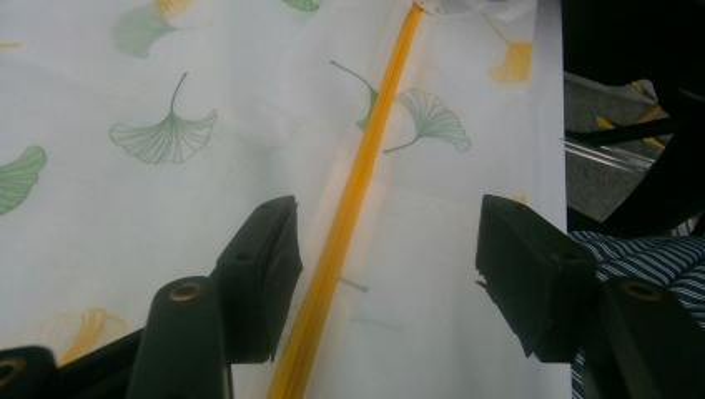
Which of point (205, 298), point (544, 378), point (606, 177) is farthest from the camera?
point (606, 177)

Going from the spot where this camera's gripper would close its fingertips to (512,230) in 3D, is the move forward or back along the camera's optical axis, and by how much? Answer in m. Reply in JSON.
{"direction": "back", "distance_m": 0.033}

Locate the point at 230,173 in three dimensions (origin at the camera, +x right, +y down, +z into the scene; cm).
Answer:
(-6.0, -1.3, 17.7)

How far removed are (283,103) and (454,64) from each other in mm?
123

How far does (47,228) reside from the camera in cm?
15.0

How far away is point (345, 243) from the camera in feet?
0.550

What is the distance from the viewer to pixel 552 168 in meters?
0.215

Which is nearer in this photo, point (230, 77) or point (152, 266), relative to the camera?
point (152, 266)

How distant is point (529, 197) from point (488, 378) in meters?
0.101

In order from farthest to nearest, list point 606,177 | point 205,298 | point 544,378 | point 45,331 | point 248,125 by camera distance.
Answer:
1. point 606,177
2. point 248,125
3. point 544,378
4. point 45,331
5. point 205,298

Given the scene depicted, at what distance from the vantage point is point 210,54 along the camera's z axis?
0.214m

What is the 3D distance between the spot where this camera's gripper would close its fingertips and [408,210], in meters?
0.071

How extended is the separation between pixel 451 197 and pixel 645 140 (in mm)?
1339

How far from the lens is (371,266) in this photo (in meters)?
0.164

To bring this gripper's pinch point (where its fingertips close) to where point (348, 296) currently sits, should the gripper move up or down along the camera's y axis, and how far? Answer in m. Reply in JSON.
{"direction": "down", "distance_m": 0.034}

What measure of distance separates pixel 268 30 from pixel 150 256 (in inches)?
6.26

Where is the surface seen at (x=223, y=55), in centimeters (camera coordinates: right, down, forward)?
(-7.7, -8.6, 21.6)

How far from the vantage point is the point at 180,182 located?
171 millimetres

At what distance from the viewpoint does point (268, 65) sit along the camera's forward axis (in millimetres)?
217

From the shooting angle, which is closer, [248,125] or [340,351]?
[340,351]

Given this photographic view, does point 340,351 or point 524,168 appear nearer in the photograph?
point 340,351

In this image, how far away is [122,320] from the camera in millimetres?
137

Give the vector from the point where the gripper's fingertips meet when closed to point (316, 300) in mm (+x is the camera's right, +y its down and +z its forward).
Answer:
(-25, 35, 39)

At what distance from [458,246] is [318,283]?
2.79 inches

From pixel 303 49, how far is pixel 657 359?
22.6 cm

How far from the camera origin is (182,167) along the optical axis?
17.4 cm

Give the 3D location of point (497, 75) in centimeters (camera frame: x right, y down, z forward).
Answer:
(10.0, -8.6, 24.8)
